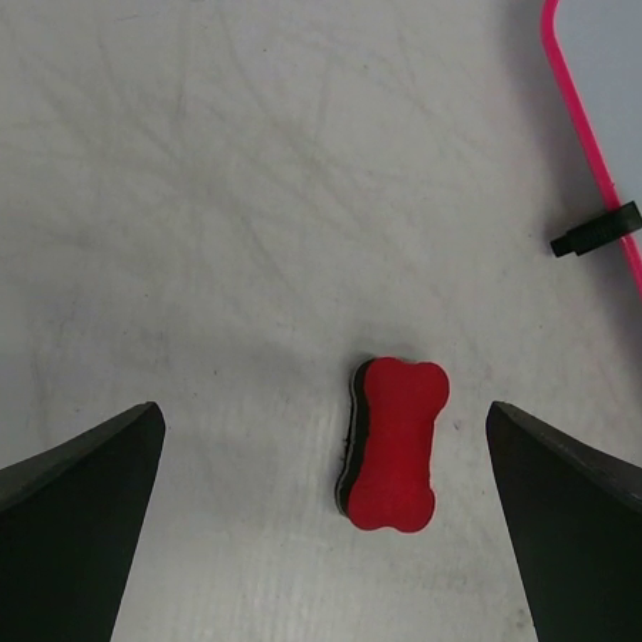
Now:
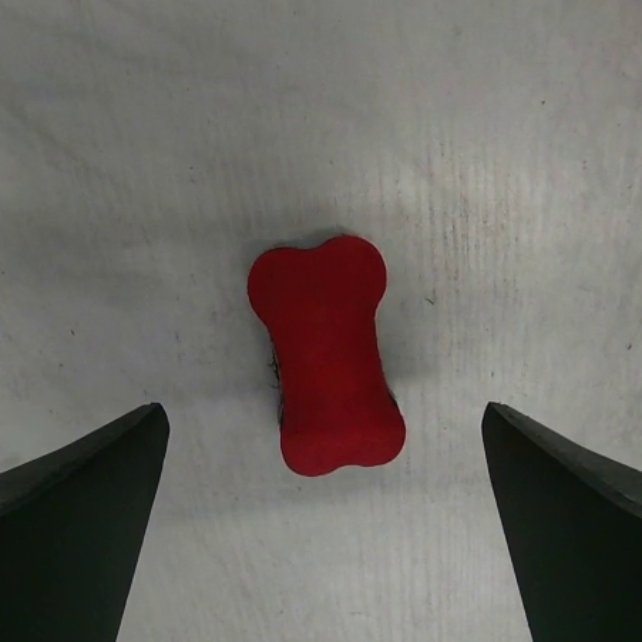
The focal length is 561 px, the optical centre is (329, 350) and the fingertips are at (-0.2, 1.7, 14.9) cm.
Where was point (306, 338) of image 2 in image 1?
[391, 420]
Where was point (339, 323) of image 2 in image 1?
[414, 417]
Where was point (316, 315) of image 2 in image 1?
[402, 407]
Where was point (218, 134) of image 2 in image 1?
[361, 279]
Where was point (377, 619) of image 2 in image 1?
out of view
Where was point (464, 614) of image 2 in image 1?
out of view
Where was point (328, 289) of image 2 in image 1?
[413, 392]
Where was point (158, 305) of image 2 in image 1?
[283, 372]
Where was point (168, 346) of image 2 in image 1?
[278, 404]
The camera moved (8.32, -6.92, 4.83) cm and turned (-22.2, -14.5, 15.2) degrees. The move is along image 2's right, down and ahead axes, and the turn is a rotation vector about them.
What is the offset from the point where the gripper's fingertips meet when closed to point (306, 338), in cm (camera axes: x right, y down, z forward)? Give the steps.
Match in image 1: (391, 420)
Lens distortion: small
Corrected for the turn = (391, 420) rotated by (22.2, 14.5, -15.2) degrees = (535, 156)
Disparity in x = 535 - 306 = 229 px
Pixels from centre = 535 - 329 = 206 px
Depth = (focal length * move right - pixels from centre * move ahead) / disparity = (561 * 8.32 - 206 * 4.83) / 229 = (4667.52 - 994.98) / 229 = 3672.54 / 229 = 16.0 cm
Right of the camera = (x - centre x) * depth / focal length = (306 - 329) * 16.0 / 561 = -0.7 cm
Down from the camera = (y - centre y) * depth / focal length = (338 - 350) * 16.0 / 561 = -0.3 cm
From the fingertips = (right, down, depth) - fingertips = (-0.7, -0.3, 16.0) - (-0.2, 1.7, 14.9) = (-0.5, -2.0, 1.1) cm
Would closing now pinch that exact spot? no
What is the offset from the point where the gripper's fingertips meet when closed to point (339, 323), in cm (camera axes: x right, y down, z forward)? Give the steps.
Match in image 1: (414, 417)
Lens distortion: small
Corrected for the turn = (414, 417) rotated by (22.2, 14.5, -15.2) degrees = (561, 144)
Disparity in x = 561 - 339 = 222 px
Pixels from centre = 561 - 329 = 232 px
Depth = (focal length * move right - pixels from centre * move ahead) / disparity = (561 * 8.32 - 232 * 4.83) / 222 = (4667.52 - 1120.56) / 222 = 3546.96 / 222 = 16.0 cm
Right of the camera = (x - centre x) * depth / focal length = (339 - 329) * 16.0 / 561 = 0.3 cm
Down from the camera = (y - centre y) * depth / focal length = (323 - 350) * 16.0 / 561 = -0.8 cm
From the fingertips = (right, down, depth) - fingertips = (0.3, -0.8, 16.0) - (-0.2, 1.7, 14.9) = (0.5, -2.5, 1.1) cm
Would closing now pinch that exact spot? no
